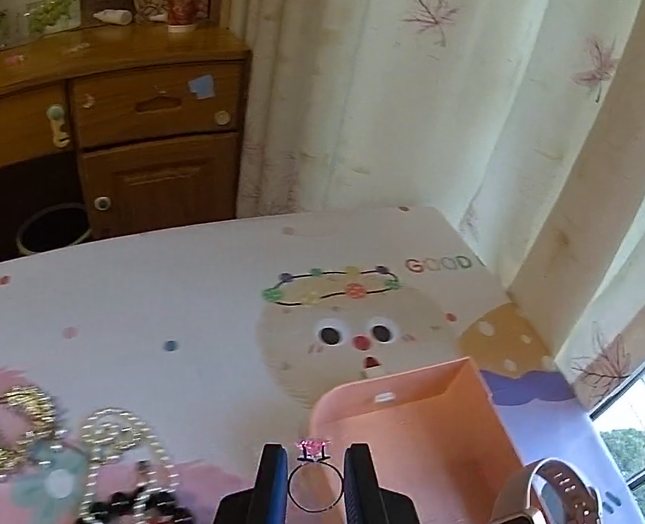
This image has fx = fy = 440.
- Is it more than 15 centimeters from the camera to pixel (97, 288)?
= Yes.
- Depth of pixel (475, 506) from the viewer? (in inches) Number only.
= 10.0
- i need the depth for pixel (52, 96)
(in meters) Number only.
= 0.655
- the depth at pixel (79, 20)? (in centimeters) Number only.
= 96.9
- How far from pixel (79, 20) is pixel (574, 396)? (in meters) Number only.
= 1.387
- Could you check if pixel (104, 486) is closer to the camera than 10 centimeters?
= No.
